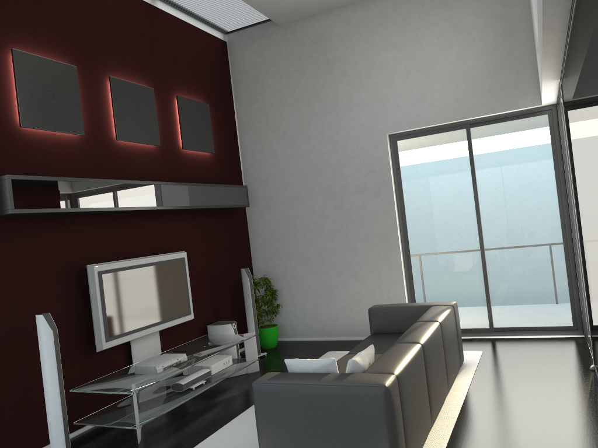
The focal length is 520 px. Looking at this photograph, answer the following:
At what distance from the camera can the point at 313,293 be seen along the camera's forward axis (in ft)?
24.0

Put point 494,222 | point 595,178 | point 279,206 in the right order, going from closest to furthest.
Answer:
point 595,178, point 494,222, point 279,206

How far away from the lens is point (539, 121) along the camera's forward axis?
612 cm

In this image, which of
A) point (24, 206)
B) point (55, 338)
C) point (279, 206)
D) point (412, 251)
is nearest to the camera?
point (55, 338)

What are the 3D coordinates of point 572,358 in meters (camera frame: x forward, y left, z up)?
(5.18, -2.74, -1.35)

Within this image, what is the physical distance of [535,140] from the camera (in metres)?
6.14

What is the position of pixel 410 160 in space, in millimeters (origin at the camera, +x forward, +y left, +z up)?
(6760, -1460, 827)

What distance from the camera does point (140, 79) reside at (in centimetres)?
593

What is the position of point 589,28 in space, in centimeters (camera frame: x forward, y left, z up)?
(233, -130, 88)

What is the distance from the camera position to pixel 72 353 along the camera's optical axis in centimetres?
471

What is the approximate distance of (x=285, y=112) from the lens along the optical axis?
7380 mm

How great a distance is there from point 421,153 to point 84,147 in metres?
4.03

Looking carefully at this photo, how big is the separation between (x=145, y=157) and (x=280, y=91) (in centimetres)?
242

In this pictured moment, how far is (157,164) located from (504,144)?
416 cm

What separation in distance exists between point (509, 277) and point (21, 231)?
533cm

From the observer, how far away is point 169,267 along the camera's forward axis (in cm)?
574

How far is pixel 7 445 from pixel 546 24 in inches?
195

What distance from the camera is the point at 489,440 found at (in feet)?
11.8

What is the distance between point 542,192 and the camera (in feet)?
20.1

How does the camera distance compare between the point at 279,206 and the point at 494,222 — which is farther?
the point at 279,206

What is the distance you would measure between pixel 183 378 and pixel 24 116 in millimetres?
3048

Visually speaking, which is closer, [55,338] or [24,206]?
[55,338]

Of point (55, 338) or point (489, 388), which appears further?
point (489, 388)
